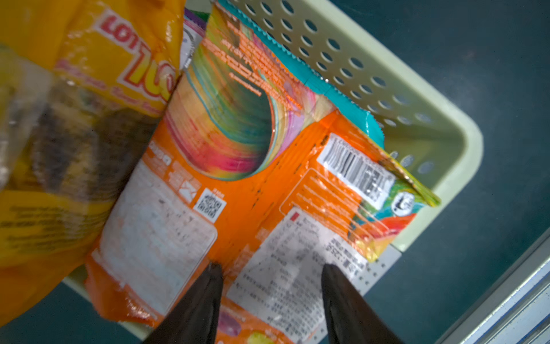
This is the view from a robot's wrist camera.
Prompt: How far must I translate sideways so my jaws align with the yellow packet at column 74, row 134? Reply in plain English.
Response: Approximately 8.6 centimetres left.

Prompt: Lining up with the orange packet at column 252, row 208 — what's the left/right and up/down move for the gripper? Reply in plain English.
Response: Shift it 1.0 centimetres left and 2.4 centimetres up.

Prompt: Report the distance the yellow packet at column 74, row 134 lies ahead of the fingertips along the gripper's heading. Reply in plain English.
Response: 1.9 centimetres ahead.

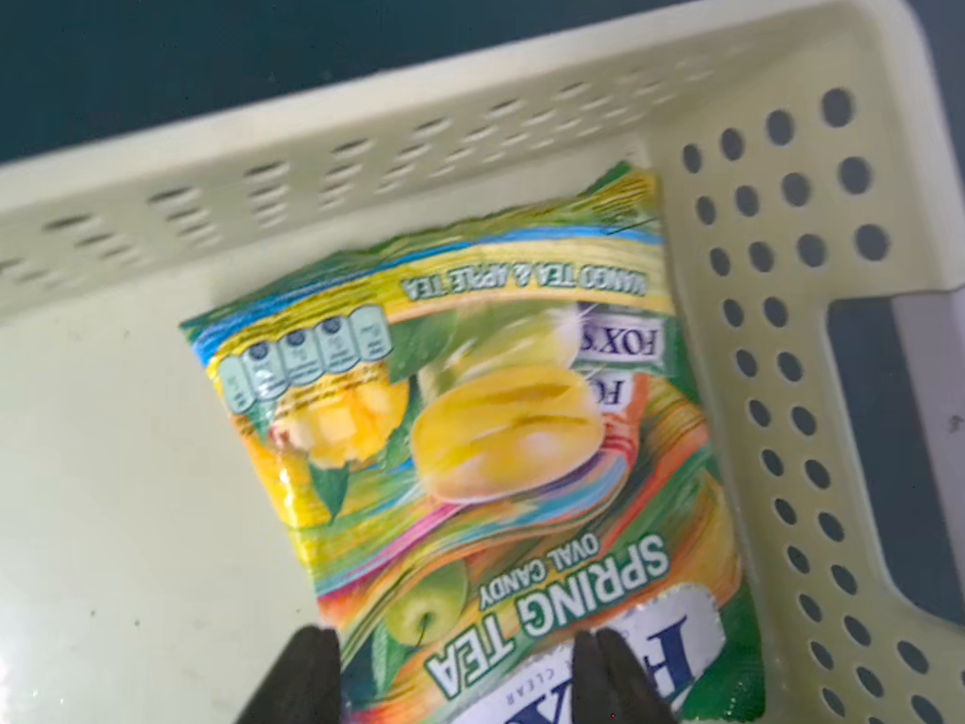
Prompt: How far must I translate sideways so my jaws align with the green-yellow candy packet at column 481, row 439? Reply in plain English.
Response: Approximately 0.8 centimetres right.

Prompt: Report the distance the green-yellow candy packet at column 481, row 439 lies ahead of the fingertips along the gripper's heading. Reply in plain English.
Response: 7.1 centimetres ahead.

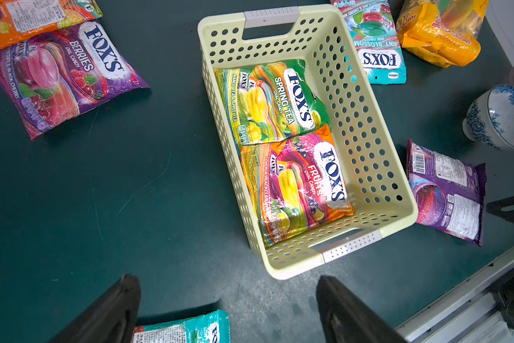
Prompt: How far must I translate sideways so my jaws align with the pale yellow-green basket at column 363, row 124? Reply in plain English.
Response: Approximately 19.0 centimetres right.

Prompt: Report the distance the pale yellow-green basket at column 363, row 124 lies ahead of the fingertips along the gripper's heading. Reply in plain English.
Response: 21.9 centimetres ahead.

